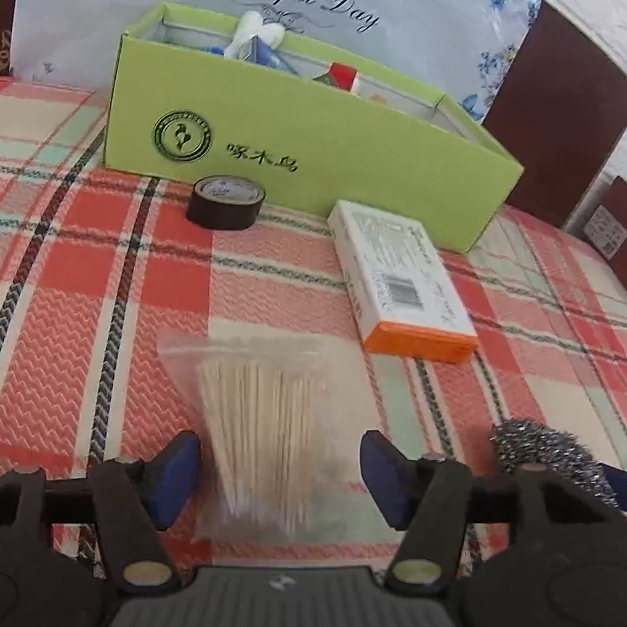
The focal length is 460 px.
**Hey, how would you shift the tape at pixel (221, 202) so it ends up where the box at pixel (190, 113) is? Use the camera's left/right, up/down and forward/back. I need it in cm. Count left and down and forward as positive.**
[1.9, -5.4, -0.4]

**Would a finger opening of 3 cm be too small for the tape at pixel (221, 202)? Return a boolean.**
true

